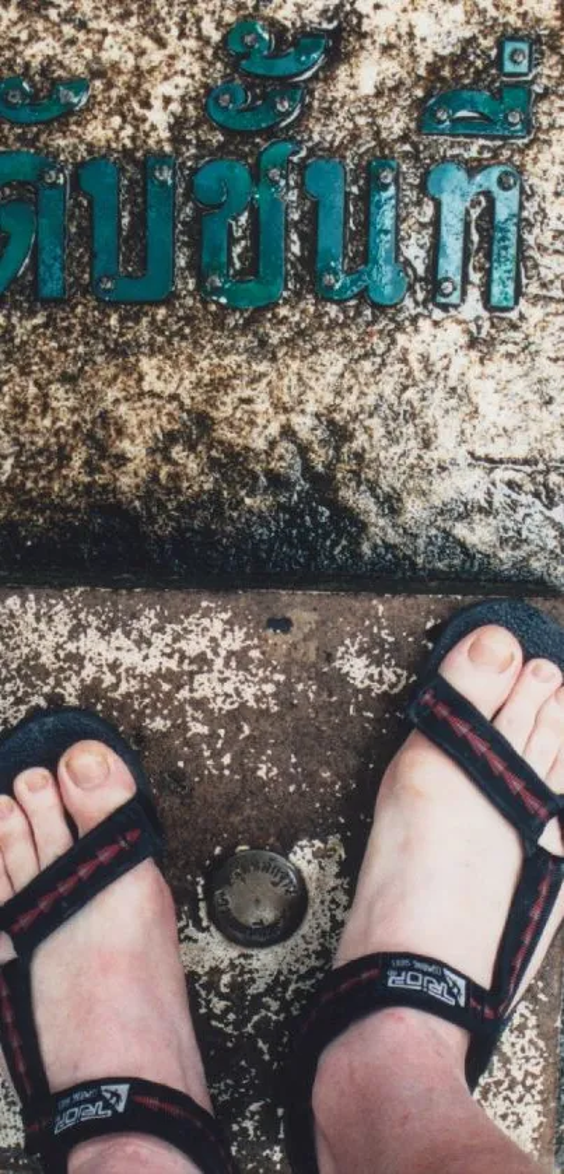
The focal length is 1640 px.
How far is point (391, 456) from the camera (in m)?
0.891
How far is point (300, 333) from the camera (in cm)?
89.0
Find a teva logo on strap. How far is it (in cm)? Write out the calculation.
Position in the image: (428, 981)
Opposite edges: (391, 969), (465, 994)
Span in the image = sqrt((465 - 391)^2 + (994 - 969)^2) = 78 px
Real span ≈ 4.0 cm
Distance = focal length * real span / span in the image = 1640 * 4.0 / 78 = 84.1 cm
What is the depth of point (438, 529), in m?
0.895
